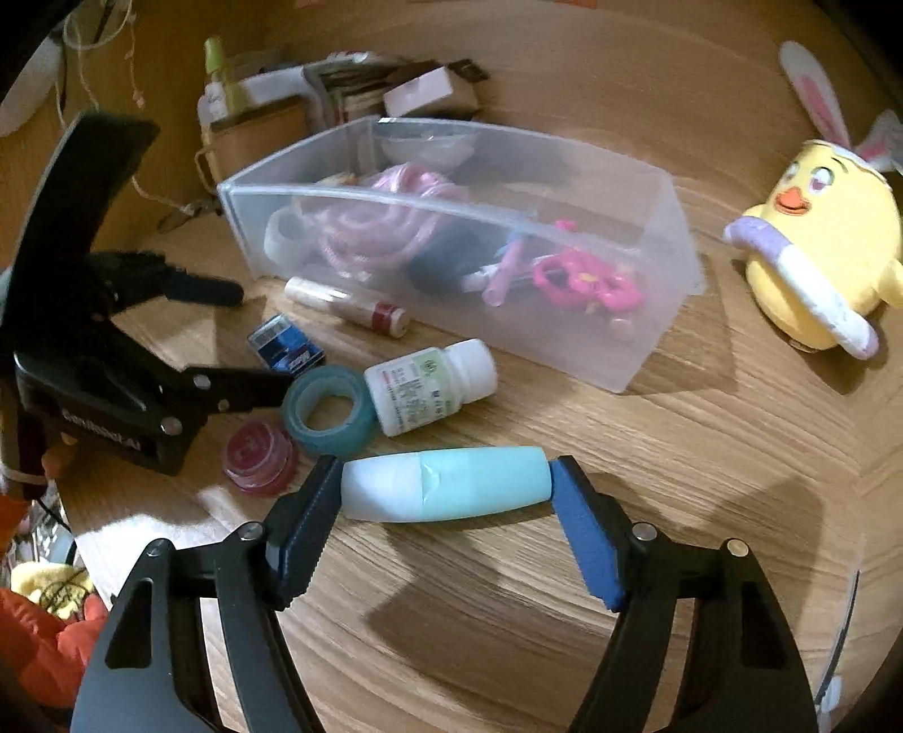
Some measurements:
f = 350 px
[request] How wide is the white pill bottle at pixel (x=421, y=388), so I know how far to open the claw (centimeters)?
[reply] 2.7
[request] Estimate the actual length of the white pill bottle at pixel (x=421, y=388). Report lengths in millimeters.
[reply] 50
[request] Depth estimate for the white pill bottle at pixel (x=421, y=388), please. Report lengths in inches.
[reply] 5.1
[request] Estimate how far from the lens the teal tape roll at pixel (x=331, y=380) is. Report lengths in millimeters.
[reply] 147
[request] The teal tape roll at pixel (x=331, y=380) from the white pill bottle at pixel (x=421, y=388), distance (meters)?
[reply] 0.045
